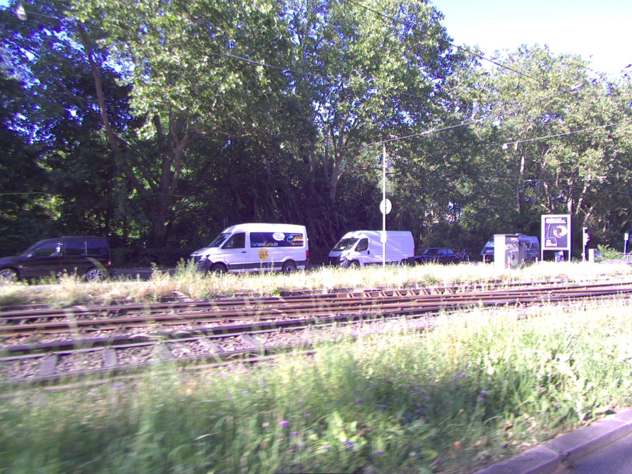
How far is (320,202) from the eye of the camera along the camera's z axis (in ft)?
94.3

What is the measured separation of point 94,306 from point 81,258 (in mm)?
8423

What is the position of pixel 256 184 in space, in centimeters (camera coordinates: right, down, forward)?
(-381, -326, 2515)

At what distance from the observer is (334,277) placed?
12725 millimetres

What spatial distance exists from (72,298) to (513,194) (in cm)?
4122

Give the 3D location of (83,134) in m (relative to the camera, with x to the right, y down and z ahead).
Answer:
(-11.76, -4.98, 19.95)

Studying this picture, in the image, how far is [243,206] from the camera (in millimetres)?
26241

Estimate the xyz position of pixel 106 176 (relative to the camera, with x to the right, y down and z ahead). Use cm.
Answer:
(-1188, -330, 2241)

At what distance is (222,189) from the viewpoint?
23.4 m

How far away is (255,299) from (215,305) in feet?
3.15

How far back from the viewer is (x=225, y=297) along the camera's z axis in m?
10.4

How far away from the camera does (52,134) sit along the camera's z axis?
19936mm

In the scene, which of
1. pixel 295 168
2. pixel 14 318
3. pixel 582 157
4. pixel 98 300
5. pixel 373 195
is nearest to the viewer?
pixel 14 318

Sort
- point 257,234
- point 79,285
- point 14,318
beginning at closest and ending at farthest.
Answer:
point 14,318, point 79,285, point 257,234

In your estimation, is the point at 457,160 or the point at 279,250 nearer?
the point at 279,250

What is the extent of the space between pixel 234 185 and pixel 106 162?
24.1 feet

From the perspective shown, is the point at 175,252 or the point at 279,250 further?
the point at 175,252

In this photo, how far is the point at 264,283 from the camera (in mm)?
11231

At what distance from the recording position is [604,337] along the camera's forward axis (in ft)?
17.1

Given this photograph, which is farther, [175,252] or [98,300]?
[175,252]

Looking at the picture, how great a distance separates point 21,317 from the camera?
737cm

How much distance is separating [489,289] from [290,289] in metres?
6.41

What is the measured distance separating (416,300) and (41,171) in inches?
825
